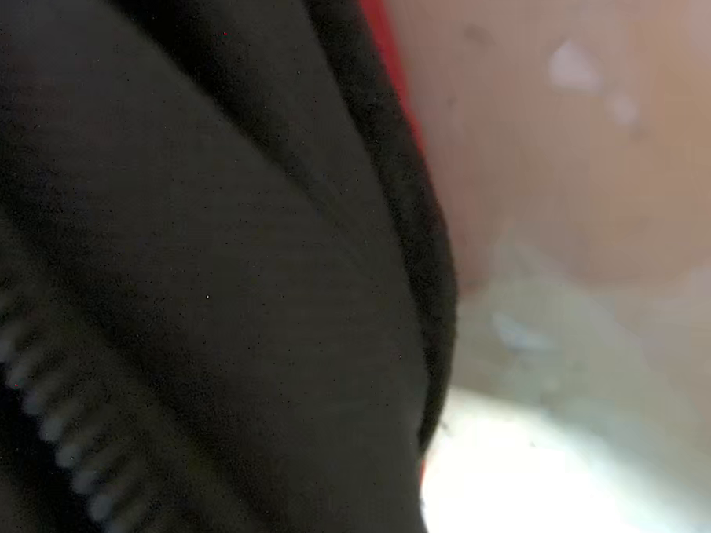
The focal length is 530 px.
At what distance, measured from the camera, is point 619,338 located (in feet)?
0.25

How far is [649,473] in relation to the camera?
0.09 metres

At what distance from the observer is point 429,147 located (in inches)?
3.32

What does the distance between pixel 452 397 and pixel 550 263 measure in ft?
0.14

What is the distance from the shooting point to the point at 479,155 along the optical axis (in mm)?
78

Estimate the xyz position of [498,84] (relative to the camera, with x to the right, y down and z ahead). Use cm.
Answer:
(1.9, -2.3, 6.9)

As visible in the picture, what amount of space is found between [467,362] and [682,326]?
0.04 m

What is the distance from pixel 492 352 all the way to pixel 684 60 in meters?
0.06

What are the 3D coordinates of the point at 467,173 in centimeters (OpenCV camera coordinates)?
(1.7, -1.4, 8.1)

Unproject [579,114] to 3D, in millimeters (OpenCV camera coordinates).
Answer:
(28, -18, 64)

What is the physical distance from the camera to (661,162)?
6.0 centimetres

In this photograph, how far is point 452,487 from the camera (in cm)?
13.2

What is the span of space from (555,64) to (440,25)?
18 mm

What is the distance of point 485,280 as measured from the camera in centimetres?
9.0

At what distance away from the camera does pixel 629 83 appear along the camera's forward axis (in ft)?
0.19

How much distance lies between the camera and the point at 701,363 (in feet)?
0.23
